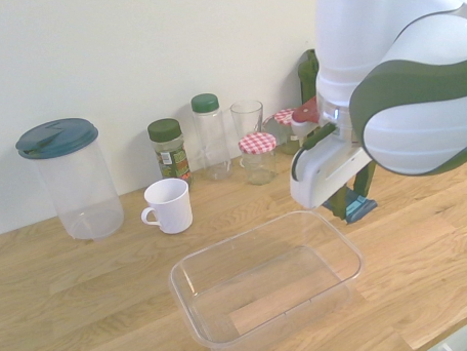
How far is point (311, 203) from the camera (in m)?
0.481
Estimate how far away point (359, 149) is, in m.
0.495
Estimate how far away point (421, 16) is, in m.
0.341
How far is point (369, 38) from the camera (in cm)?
35.6
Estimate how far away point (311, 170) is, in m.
0.446
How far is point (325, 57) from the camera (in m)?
0.391
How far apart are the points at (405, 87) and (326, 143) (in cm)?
17.8
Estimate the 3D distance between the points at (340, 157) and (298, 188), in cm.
6.1
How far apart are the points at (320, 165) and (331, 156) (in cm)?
1.8
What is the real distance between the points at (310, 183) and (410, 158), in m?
0.163
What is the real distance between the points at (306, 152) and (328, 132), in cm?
3.5
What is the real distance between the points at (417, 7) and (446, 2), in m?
0.022
